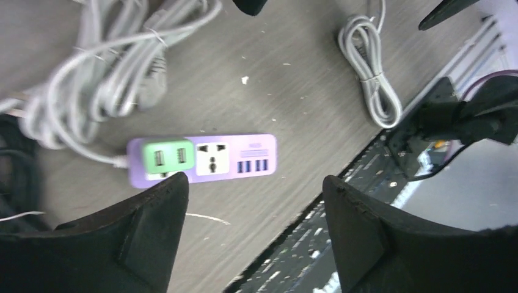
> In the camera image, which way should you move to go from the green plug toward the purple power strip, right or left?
right
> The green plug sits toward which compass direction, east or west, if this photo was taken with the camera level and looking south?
east
